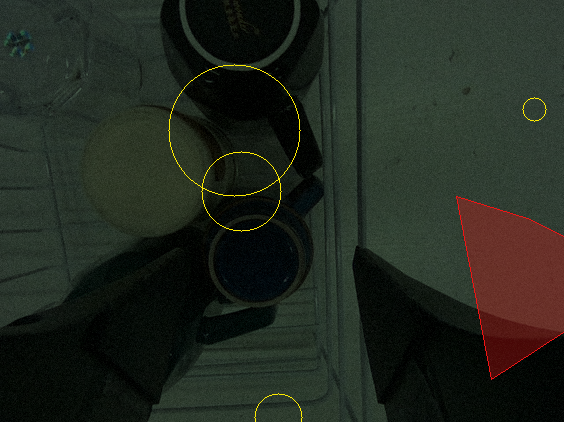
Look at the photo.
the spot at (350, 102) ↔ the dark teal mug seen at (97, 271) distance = 0.198 m
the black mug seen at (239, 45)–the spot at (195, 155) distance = 0.055 m
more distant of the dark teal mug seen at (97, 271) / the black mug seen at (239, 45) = the dark teal mug
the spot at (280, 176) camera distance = 0.266 m
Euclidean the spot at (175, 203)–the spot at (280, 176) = 0.113 m
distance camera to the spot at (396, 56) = 0.246 m
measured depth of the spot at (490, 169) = 0.264 m
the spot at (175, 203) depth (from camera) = 0.167 m
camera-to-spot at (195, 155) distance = 0.164 m
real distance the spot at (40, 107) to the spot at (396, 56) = 0.223 m
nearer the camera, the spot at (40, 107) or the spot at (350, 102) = the spot at (40, 107)
